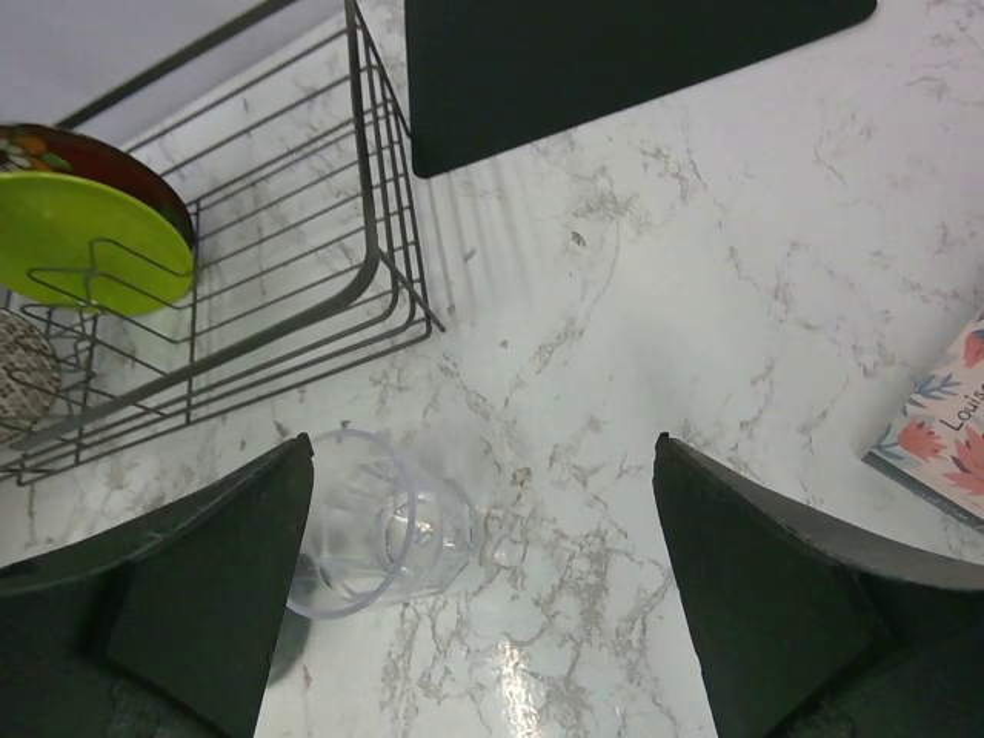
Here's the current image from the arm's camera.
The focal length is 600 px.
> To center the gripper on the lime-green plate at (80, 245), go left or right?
Left, that's it.
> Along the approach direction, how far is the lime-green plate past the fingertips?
10.5 inches more.
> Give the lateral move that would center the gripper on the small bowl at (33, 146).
11.4 inches left, roughly.
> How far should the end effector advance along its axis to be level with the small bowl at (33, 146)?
The small bowl at (33, 146): 10.9 inches.
